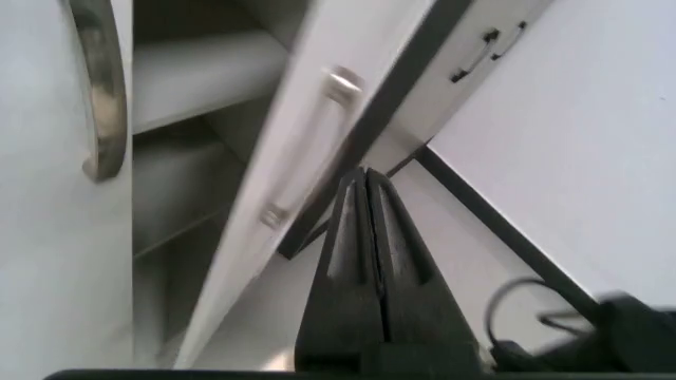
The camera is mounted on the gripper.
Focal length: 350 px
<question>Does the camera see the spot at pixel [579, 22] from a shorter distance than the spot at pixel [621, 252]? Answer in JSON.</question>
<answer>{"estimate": true}</answer>
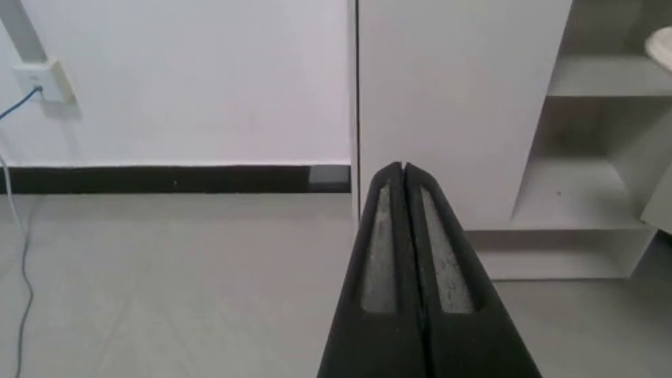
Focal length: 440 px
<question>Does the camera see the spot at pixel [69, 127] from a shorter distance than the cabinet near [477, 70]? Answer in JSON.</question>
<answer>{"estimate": false}</answer>
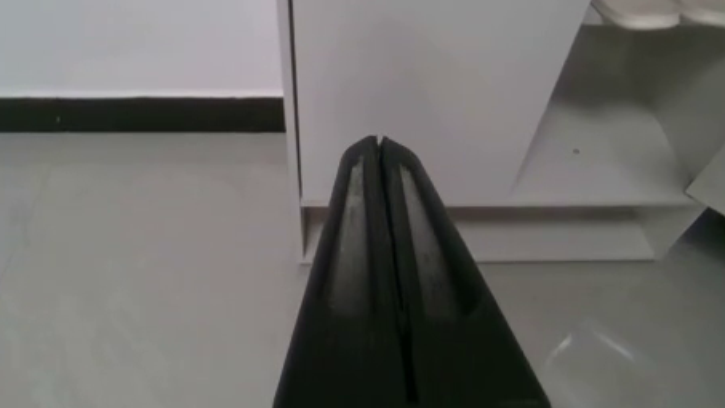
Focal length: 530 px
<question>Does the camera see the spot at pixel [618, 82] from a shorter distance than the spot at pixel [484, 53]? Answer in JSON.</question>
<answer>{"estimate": false}</answer>
